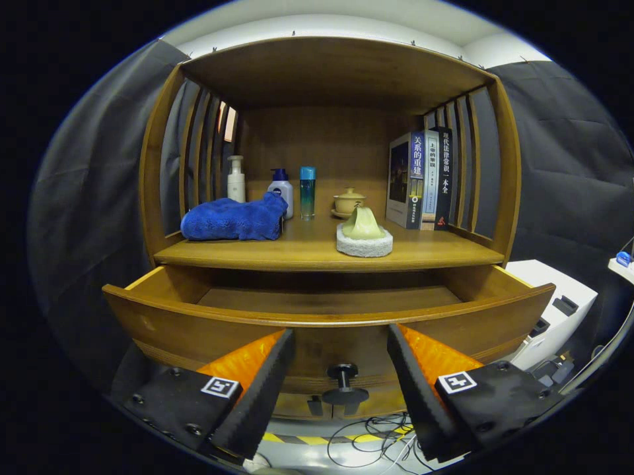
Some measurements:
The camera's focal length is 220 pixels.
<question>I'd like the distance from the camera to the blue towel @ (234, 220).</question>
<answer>It's about 31.4 cm away.</answer>
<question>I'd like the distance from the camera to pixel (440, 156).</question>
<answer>It's about 38.0 cm away.</answer>
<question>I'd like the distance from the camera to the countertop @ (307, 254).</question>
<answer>It's about 28.1 cm away.</answer>
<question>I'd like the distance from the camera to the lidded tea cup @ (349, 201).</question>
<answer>It's about 50.8 cm away.</answer>
